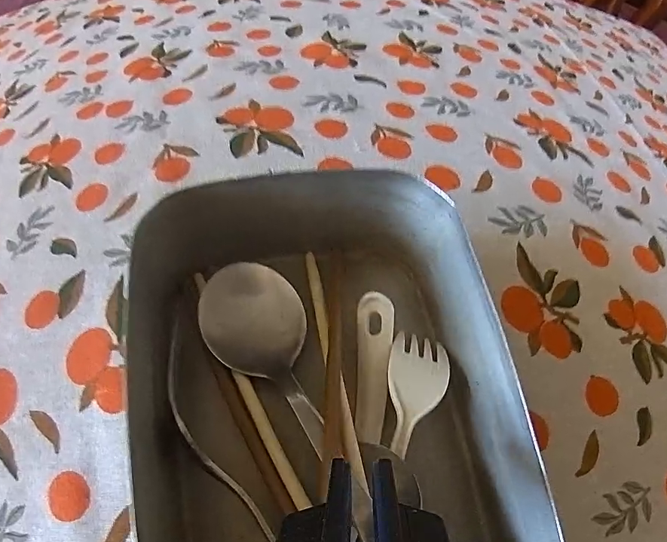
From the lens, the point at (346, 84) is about 12.4 inches away.
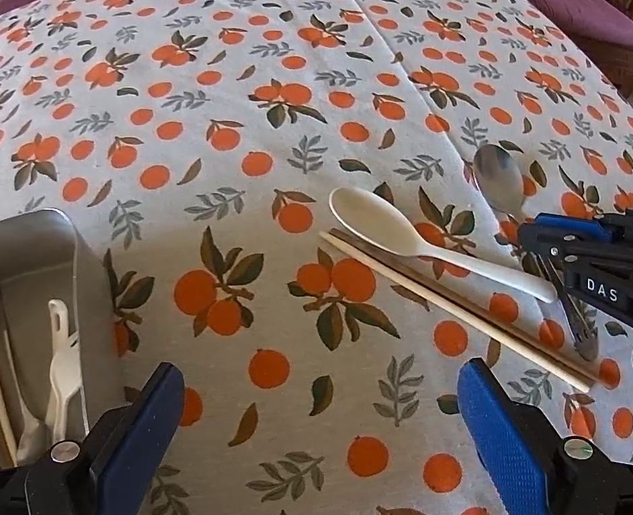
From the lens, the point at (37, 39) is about 14.0 inches away.
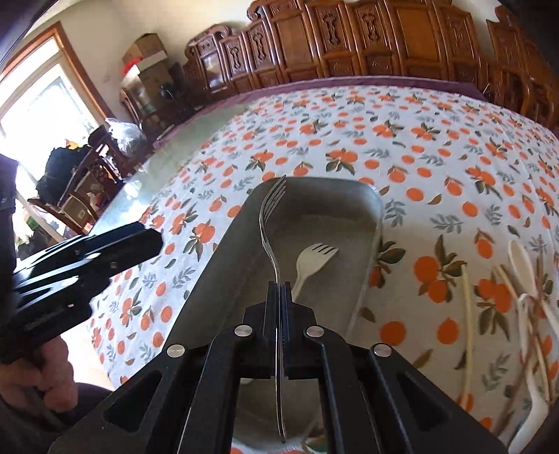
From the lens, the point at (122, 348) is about 8.2 inches away.
